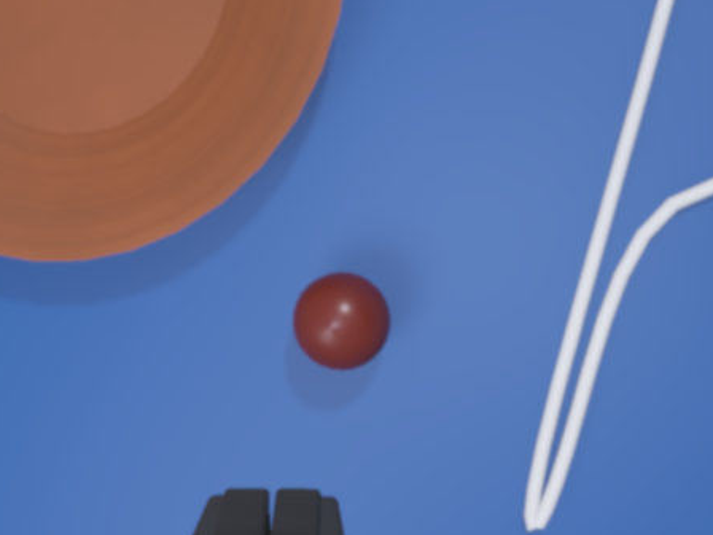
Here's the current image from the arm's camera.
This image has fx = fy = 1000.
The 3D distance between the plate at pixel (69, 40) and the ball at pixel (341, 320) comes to 12.5 centimeters.
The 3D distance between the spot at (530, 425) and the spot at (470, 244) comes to 5.5 centimeters.
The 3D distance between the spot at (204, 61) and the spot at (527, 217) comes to 10.7 centimeters.
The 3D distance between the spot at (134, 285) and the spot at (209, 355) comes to 3.3 centimeters.
